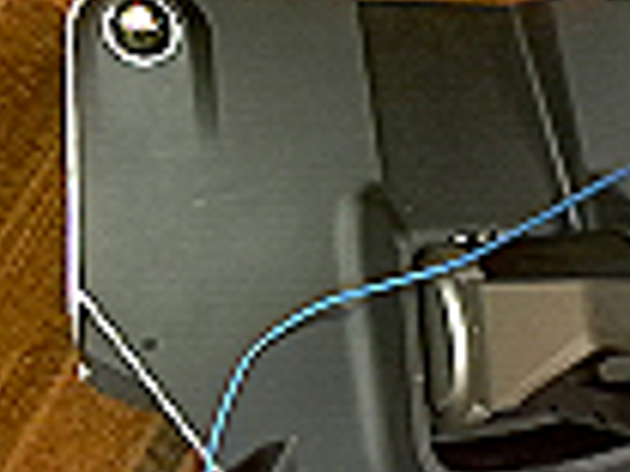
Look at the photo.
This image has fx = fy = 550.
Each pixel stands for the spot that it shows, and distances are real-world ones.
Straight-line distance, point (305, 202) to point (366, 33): 185 mm.
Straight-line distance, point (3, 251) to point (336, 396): 477 mm.
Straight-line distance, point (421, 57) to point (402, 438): 332 mm.
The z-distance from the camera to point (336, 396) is 387 mm.
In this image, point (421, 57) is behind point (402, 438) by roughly 126 mm.
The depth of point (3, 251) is 670 mm.
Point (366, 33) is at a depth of 499 mm.
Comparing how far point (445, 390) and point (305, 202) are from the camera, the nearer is point (445, 390).
